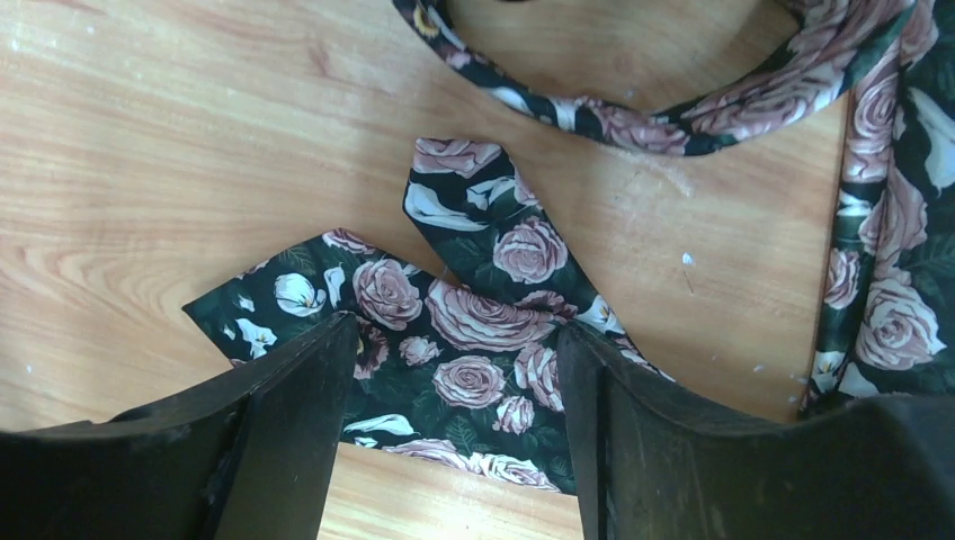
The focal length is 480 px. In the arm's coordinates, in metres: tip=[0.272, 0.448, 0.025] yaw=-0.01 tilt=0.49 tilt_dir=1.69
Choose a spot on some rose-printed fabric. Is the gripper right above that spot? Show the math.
Rose-printed fabric: at (455, 404)
Going straight down, the gripper lands at: (453, 325)
Offset right in the picture ≈ -0.001 m
Offset up in the picture ≈ -0.031 m
Picture right, in the arm's axes = (cos(yaw), sin(yaw)) = (cos(-0.01), sin(-0.01)) = (1.000, -0.010)
Picture up, in the arm's axes = (-sin(yaw), cos(yaw)) = (0.010, 1.000)
Move = offset right × picture right + offset up × picture up = -0.001 × (1.000, -0.010) + (-0.031) × (0.010, 1.000) = (-0.001, -0.031) m
New position = tip + move = (0.272, 0.448) + (-0.001, -0.031) = (0.271, 0.417) m
Length of the move = √((-0.001)² + (-0.031)²) = 0.031 m
Lined up (within 0.02 m)? 0.031 ≥ 0.02, so no
